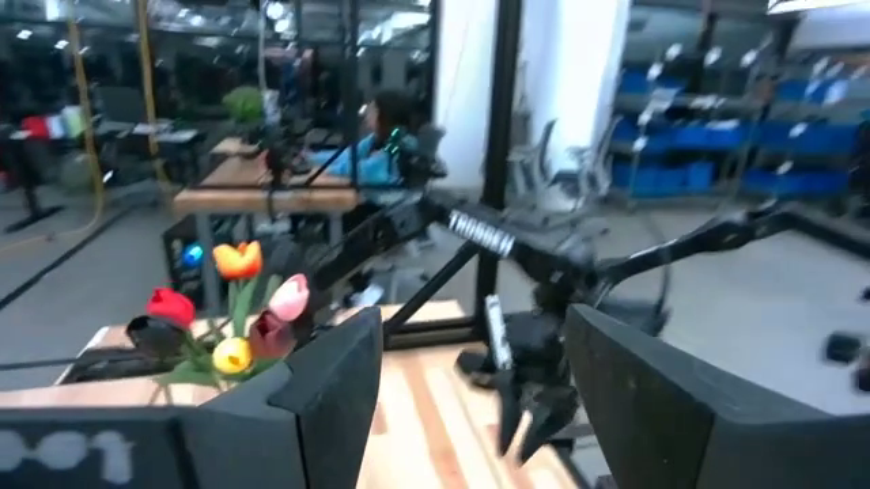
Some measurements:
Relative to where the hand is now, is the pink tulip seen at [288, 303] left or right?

left

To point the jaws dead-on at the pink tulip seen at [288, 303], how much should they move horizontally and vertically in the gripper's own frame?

left: 6.0in, down: 5.4in

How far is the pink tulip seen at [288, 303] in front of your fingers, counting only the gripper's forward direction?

about 10.9in

